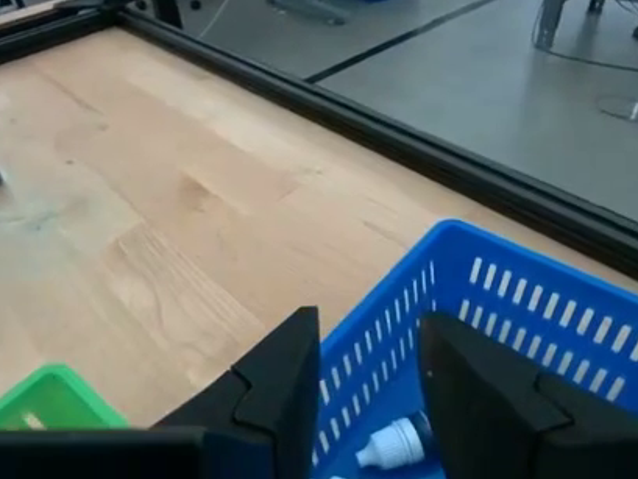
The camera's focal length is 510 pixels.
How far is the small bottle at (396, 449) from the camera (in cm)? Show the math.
Actual span: about 1.6 cm
Opposite edges: (387, 427), (403, 466)
Span in pixels = sqrt((403 - 387)^2 + (466 - 427)^2) = 42 px
Distance = focal length * actual span / span in pixels = 510 * 1.6 / 42 = 19.4 cm
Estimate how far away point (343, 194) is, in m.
0.343
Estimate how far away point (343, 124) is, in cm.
39.5
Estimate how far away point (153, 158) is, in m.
0.394
